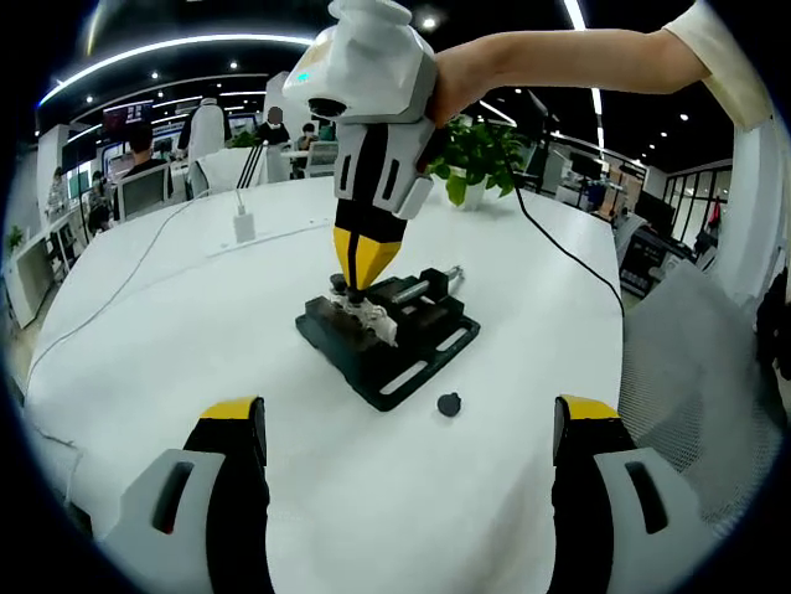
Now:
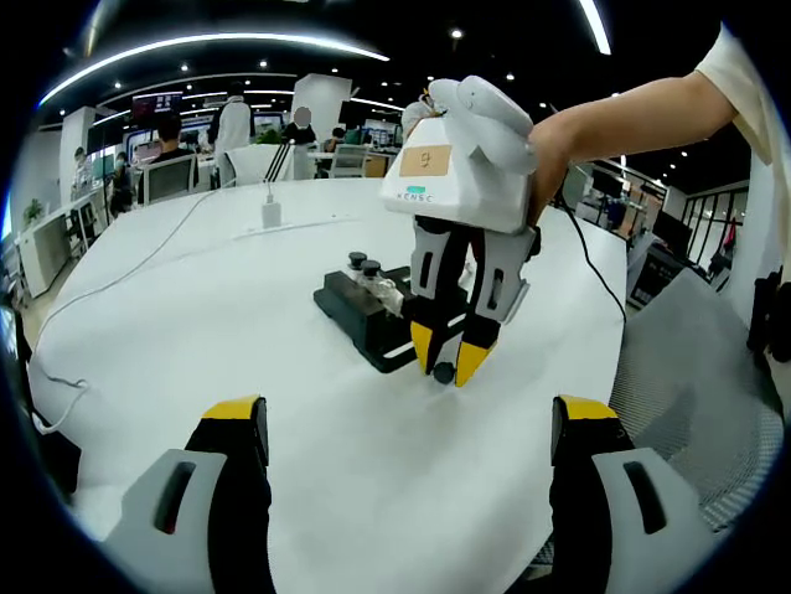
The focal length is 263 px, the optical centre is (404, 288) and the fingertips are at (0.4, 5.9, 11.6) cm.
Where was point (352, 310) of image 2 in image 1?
[342, 342]
